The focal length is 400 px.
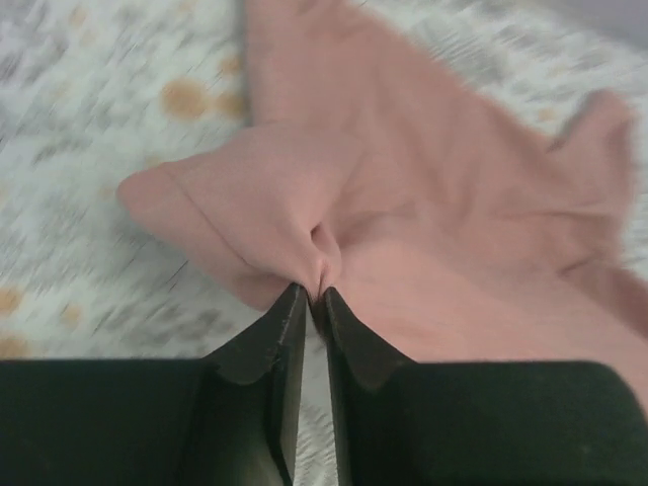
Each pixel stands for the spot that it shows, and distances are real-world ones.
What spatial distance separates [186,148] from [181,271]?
0.348ft

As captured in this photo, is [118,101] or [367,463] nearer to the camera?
[367,463]

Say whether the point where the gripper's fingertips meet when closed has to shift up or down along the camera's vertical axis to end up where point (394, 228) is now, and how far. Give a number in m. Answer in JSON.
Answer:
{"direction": "up", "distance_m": 0.034}

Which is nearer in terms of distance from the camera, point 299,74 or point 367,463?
point 367,463

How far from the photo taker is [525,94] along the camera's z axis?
0.463 meters

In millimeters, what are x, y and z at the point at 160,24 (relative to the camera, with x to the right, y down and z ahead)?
(-138, -198, 350)

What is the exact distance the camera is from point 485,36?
0.458m

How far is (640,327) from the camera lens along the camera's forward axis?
15.49 inches

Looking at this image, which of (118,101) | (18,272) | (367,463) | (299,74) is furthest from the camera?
(299,74)

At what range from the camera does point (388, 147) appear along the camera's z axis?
388 millimetres

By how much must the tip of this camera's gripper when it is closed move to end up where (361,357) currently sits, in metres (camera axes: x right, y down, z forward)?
(0.011, 0.004, -0.069)

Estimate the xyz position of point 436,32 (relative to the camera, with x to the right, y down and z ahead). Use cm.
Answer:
(13.5, -23.8, 43.9)

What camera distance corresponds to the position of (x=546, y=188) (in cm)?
43.2

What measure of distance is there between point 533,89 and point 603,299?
25.3 centimetres

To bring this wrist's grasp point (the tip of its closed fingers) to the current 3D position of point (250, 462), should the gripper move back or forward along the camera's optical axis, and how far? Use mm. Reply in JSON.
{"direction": "back", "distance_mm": 87}

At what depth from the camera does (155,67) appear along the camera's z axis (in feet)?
1.124

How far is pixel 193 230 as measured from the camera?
21.9cm

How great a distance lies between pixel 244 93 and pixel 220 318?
0.203m

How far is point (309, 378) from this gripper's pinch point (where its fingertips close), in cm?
21.4

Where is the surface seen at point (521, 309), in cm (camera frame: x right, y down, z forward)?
(19.6, 6.0, 37.6)

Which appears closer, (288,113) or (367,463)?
(367,463)

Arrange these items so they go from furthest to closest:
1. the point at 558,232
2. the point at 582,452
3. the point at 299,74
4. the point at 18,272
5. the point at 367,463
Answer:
the point at 558,232, the point at 299,74, the point at 18,272, the point at 367,463, the point at 582,452

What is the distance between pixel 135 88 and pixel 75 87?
0.045m

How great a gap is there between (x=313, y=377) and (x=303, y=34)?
1.051ft

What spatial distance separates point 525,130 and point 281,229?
358 mm

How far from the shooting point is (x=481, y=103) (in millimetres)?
431

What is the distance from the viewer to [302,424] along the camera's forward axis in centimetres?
33.4
